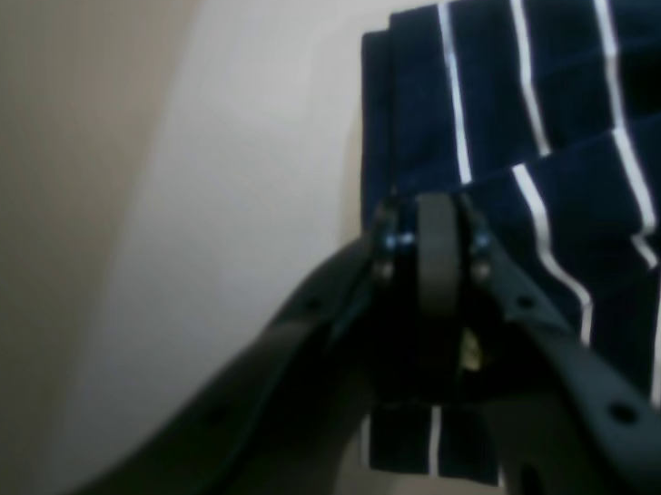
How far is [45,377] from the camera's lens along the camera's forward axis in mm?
279

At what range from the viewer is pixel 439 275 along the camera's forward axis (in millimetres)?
93

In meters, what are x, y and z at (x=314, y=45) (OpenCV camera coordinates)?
(-0.005, -0.080, 0.202)

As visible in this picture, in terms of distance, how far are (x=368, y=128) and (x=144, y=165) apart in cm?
11.2

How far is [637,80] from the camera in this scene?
5.88 inches

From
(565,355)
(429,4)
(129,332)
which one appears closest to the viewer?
(565,355)

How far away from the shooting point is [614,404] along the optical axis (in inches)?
2.27

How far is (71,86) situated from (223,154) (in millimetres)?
96

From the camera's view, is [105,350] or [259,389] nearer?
[259,389]

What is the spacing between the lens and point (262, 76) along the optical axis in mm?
213

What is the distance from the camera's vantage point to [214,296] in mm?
228

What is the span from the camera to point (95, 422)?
0.262 metres

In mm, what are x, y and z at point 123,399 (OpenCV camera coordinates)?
(-95, 72, 253)

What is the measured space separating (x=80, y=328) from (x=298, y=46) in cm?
17.2

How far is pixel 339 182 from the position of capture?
198 mm

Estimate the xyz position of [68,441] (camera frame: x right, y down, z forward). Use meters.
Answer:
(-0.127, 0.097, 0.272)

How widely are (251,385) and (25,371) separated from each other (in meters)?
0.264

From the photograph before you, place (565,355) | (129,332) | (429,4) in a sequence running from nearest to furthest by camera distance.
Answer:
(565,355) < (429,4) < (129,332)

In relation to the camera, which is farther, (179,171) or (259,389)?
(179,171)

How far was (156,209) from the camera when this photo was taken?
0.790 ft

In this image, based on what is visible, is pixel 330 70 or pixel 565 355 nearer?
pixel 565 355

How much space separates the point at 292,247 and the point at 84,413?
143 millimetres

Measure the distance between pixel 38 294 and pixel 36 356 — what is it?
1.27 inches
